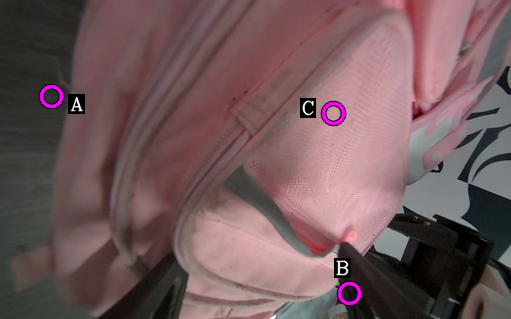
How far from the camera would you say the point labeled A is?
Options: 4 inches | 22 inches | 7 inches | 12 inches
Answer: 4 inches
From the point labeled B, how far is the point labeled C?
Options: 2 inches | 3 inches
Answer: 3 inches
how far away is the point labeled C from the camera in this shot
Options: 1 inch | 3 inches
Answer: 3 inches
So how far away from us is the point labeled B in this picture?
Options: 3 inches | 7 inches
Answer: 3 inches
